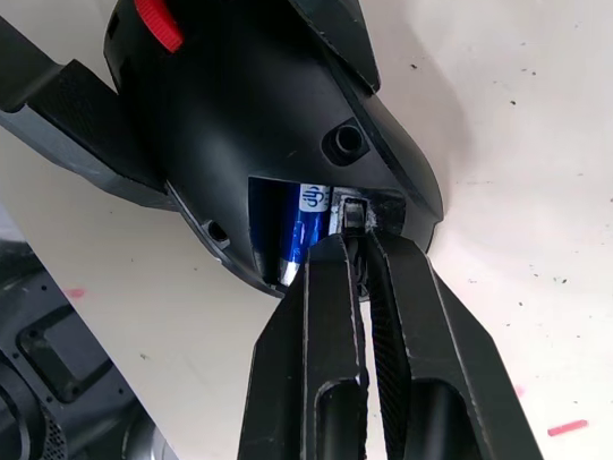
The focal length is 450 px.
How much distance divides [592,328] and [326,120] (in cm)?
9.1

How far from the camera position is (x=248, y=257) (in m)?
0.109

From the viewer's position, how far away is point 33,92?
0.310ft

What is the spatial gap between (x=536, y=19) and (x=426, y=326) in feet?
0.260

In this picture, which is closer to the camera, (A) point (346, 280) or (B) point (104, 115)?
(A) point (346, 280)

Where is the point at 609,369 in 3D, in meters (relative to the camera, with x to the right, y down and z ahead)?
(0.082, 0.038, 0.119)

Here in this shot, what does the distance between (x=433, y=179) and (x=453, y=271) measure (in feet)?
0.097

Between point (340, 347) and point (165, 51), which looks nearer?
point (340, 347)

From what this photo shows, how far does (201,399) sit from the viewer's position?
0.166m

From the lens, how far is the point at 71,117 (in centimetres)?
9.8

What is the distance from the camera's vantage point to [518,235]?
0.115 meters

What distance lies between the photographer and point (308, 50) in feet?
0.307

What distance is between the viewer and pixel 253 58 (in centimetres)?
9.5

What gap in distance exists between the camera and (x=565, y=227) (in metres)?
0.112

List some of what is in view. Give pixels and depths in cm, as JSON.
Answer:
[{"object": "red wheel", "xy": [159, 11], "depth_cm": 9.8}, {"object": "blue battery", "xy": [301, 228], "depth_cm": 10.9}, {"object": "tiny black receiver", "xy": [351, 211], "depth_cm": 10.3}]

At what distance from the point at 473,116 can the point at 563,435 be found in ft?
0.315

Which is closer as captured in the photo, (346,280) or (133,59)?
(346,280)

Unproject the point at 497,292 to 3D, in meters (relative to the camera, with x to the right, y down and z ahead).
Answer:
(0.053, 0.017, 0.122)
